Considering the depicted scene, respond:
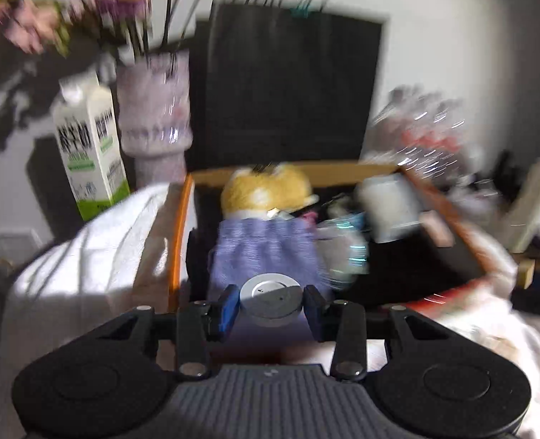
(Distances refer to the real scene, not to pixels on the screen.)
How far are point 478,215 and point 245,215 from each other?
0.373 metres

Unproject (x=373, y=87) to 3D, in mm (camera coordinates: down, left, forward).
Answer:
(-194, -151, 336)

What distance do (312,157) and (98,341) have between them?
386mm

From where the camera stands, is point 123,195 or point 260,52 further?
point 123,195

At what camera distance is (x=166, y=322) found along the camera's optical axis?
88mm

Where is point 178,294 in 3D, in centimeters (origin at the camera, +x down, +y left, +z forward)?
(6.1, 7.4, 20.2)

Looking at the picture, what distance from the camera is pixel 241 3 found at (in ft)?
0.879

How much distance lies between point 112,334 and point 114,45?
0.364 metres

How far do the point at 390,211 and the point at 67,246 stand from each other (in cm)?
39.0

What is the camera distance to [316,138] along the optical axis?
38.8 centimetres

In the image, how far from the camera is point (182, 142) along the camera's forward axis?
0.378 metres

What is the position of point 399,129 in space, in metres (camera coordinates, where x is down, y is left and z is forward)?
(-0.180, -0.258, 0.465)

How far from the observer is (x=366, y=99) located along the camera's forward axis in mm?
347

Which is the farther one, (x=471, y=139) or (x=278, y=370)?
(x=471, y=139)

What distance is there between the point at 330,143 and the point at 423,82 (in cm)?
27.9

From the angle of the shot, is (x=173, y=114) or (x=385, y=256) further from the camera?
(x=173, y=114)

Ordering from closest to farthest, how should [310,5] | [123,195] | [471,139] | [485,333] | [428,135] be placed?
[485,333] → [310,5] → [123,195] → [428,135] → [471,139]

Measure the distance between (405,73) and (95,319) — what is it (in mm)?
618

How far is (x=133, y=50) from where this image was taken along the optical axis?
272mm

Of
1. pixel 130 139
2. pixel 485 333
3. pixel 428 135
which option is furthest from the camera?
pixel 428 135

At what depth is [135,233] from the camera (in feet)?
0.889

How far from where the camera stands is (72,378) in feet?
0.143

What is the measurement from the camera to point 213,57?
0.303 meters
